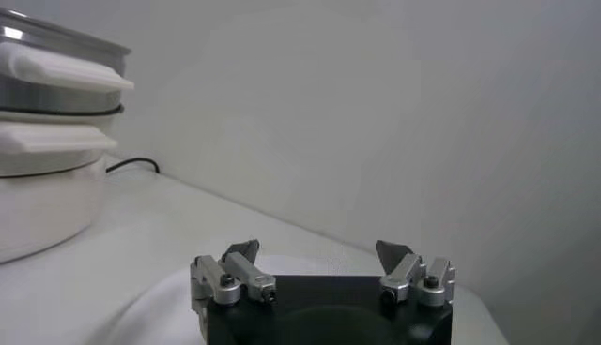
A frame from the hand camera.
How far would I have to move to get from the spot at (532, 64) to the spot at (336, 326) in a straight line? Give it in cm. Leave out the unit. 48.1
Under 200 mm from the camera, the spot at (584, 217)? No
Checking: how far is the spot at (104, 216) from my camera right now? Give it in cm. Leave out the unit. 41.3
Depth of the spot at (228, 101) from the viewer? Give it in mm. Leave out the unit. 563
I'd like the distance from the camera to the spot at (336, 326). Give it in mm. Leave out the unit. 126
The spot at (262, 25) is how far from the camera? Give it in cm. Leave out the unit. 53.1
